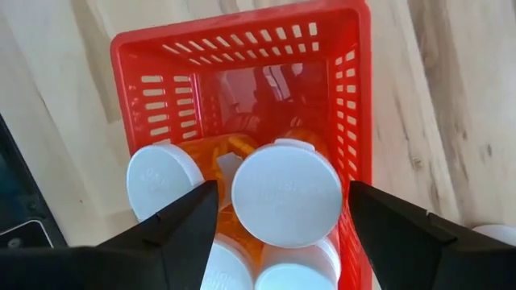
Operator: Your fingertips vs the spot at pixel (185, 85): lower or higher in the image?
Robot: The fingertips are lower in the image.
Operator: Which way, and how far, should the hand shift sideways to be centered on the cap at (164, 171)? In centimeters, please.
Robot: Looks like 5.2 centimeters to the left.
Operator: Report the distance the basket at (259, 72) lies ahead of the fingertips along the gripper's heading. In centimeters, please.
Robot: Something like 7.1 centimeters.
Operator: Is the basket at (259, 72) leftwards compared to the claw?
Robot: Yes.
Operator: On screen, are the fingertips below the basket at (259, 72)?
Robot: Yes.
